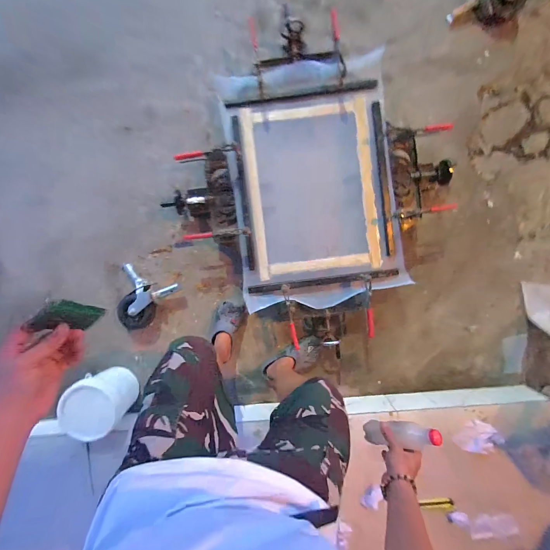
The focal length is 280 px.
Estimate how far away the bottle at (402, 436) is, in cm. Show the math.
Opposite edges: (363, 429), (443, 441)
Physical span ≈ 18.3 cm
Span in pixels = sqrt((443 - 363)^2 + (441 - 429)^2) = 81 px
Distance = focal length * physical span / span in pixels = 280 * 18.3 / 81 = 63.3 cm
